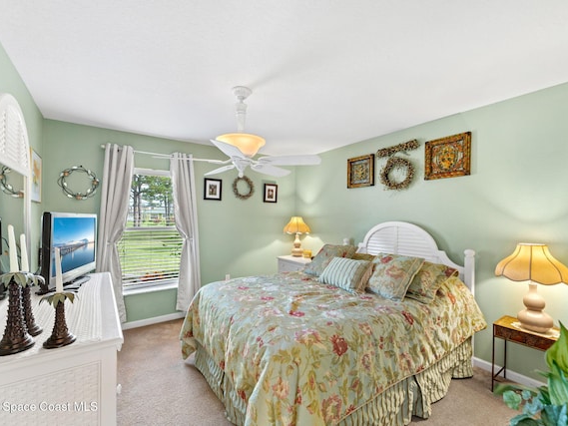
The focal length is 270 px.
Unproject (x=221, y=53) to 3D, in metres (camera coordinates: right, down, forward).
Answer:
(-0.42, -1.07, 1.81)

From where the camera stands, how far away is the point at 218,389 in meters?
2.15

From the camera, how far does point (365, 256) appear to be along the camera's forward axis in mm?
3113

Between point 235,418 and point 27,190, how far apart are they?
2.19m

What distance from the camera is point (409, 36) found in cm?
166

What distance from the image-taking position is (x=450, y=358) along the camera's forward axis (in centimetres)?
236

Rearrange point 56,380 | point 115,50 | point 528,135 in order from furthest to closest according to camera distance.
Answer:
1. point 528,135
2. point 115,50
3. point 56,380

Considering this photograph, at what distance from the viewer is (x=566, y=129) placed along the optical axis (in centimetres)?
223

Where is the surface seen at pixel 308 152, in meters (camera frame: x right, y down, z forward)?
(0.41, -1.02, 4.54)

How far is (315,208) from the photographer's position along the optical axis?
15.4ft

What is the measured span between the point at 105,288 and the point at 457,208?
340 cm

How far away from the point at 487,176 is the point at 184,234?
144 inches

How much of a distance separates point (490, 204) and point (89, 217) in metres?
3.90

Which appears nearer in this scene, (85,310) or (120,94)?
(85,310)

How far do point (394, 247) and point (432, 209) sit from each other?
2.08ft

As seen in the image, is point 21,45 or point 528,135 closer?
point 21,45

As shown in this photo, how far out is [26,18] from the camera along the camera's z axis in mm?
1506

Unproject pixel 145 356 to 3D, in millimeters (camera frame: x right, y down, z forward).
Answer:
(-1439, 1488, 2811)

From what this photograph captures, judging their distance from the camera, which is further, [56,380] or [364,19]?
[364,19]

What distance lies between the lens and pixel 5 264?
1.39 m

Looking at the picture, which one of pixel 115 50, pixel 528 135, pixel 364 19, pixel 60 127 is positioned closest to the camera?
pixel 364 19

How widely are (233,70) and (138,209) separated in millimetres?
2518

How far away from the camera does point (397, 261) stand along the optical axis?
259 centimetres
